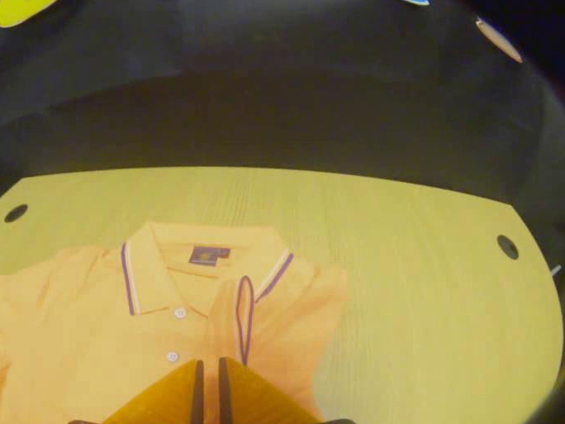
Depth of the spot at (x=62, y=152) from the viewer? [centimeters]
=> around 42.1cm
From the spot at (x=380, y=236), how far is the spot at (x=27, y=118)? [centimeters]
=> around 73.5cm
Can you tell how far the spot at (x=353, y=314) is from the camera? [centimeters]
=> around 22.9cm
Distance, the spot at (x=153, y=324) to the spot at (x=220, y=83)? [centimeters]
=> around 36.2cm
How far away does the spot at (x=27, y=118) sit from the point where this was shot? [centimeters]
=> around 35.5cm
